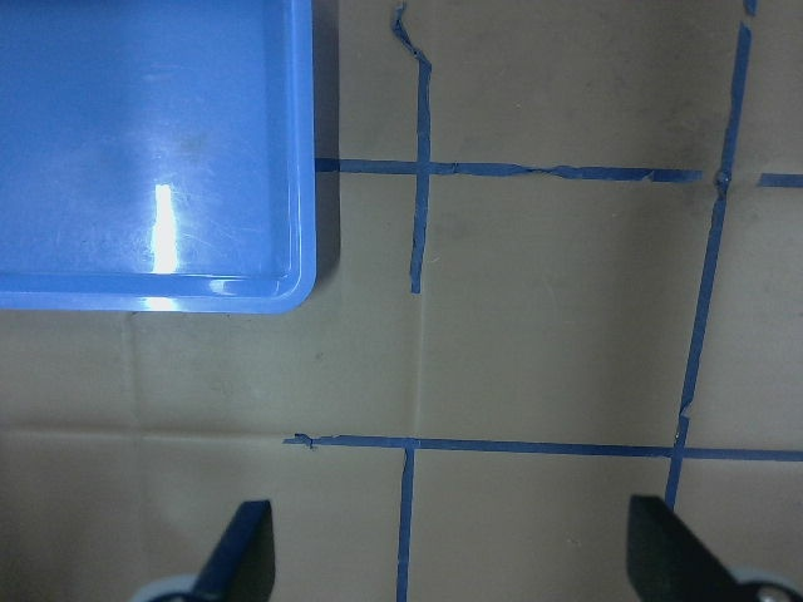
<question>Is the blue tray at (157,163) found on the right side of the jaws from the camera's view? (Y/N)</question>
<answer>N</answer>
<question>How far past the fingertips, in the pointing direction, is the blue tray (cm)?</question>
<answer>Roughly 31.8 cm.</answer>
<question>Up or down in my own frame, to aim at the blue tray?</question>
<answer>It's up.</answer>
